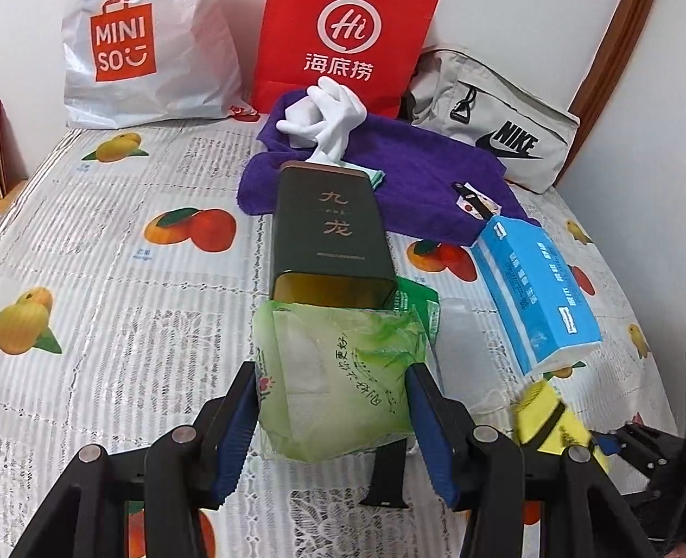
Out of the point at (577, 234) and the point at (104, 427), closest to the camera is the point at (104, 427).
Along the camera's viewing axis, the point at (57, 324) is 176 mm out.
The point at (90, 83) has a depth from the camera of 263 mm.
The direct distance between the point at (259, 467) and the point at (104, 427) works out to 101 mm.
The distance separating the point at (577, 234) and the point at (57, 324) is roughly 730 mm.
The camera depth at the point at (245, 240) is 274 mm.
From where the picture was taken, the point at (259, 467) is about 169 mm away.
